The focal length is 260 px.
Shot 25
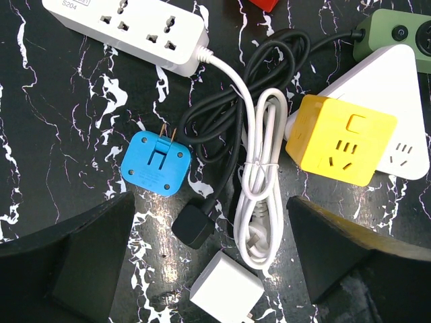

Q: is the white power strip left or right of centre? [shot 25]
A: Left
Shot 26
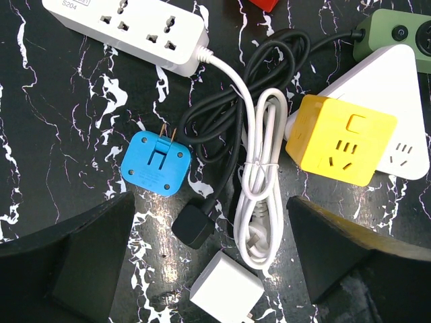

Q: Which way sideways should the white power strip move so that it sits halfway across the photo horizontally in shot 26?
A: Right
